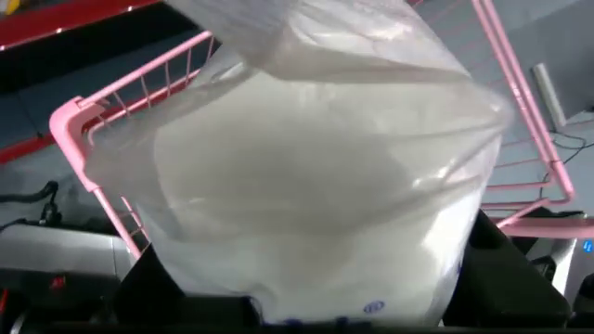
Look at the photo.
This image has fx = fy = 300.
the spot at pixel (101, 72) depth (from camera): 843 mm
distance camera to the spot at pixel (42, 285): 649 mm
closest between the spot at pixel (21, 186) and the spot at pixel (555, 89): the spot at pixel (21, 186)
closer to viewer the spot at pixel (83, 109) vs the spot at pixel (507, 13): the spot at pixel (83, 109)
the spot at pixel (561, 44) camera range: 1284 mm
